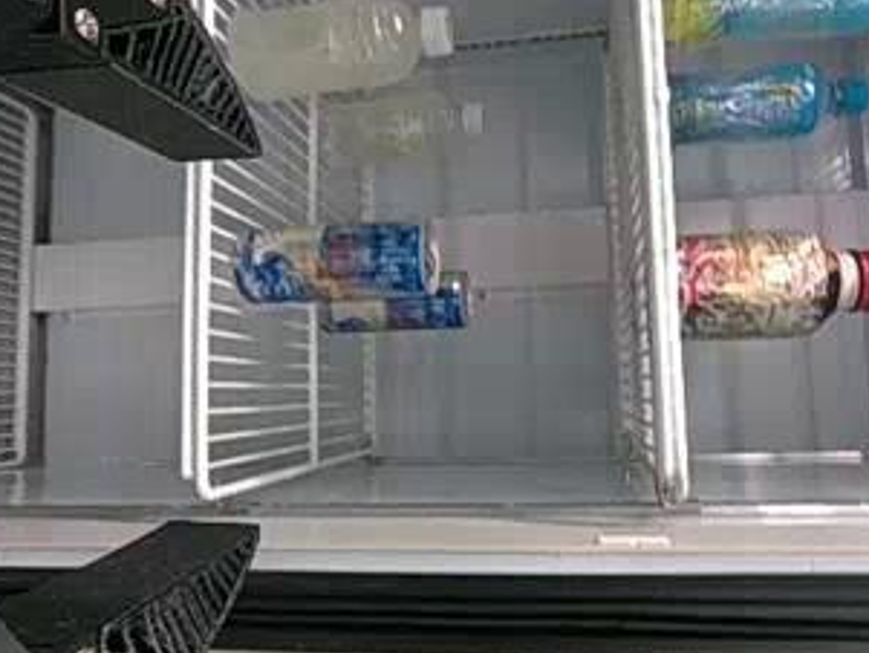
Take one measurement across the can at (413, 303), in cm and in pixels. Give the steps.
Physical span ≈ 13.0 cm
Edges: (326, 309), (473, 299)
Span in the image = √((473 − 326)² + (309 − 299)²) = 147 px
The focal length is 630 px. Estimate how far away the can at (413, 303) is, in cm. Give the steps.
Distance = focal length × physical span / span in the image = 630 × 13.0 / 147 = 55.7 cm
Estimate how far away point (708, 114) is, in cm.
53.5
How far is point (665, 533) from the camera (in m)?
0.323
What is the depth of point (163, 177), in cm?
79.4
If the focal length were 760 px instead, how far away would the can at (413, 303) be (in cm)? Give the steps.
Distance = focal length × physical span / span in the image = 760 × 13.0 / 147 = 67.2 cm
